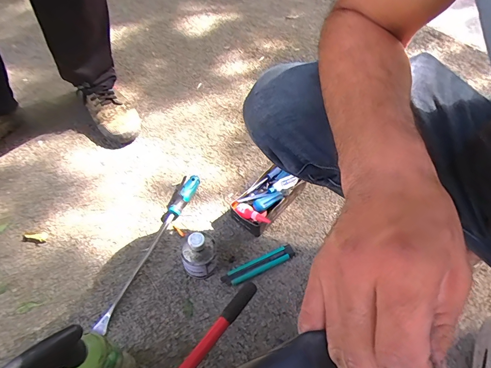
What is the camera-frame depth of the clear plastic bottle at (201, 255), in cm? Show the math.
Opposite edges: (198, 231), (198, 279)
Physical span parallel to the image plane ≈ 8.7 cm
Span in pixels = 279 - 231 = 48 px
Focal length ≈ 320 px
Distance = focal length × physical span / span in pixels = 320 × 8.7 / 48 = 58.0 cm
